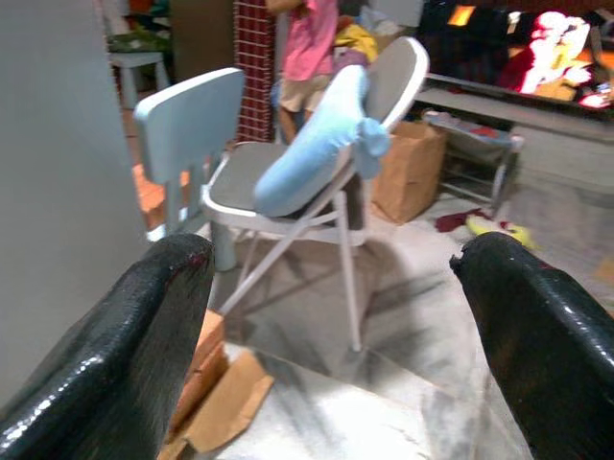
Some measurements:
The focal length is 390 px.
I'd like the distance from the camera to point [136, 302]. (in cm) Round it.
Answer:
6
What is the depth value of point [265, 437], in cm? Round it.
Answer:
83
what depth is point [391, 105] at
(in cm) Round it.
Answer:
67
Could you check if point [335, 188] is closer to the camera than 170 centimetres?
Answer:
Yes
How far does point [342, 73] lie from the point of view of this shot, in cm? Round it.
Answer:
89
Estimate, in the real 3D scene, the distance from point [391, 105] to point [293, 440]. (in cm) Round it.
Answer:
71
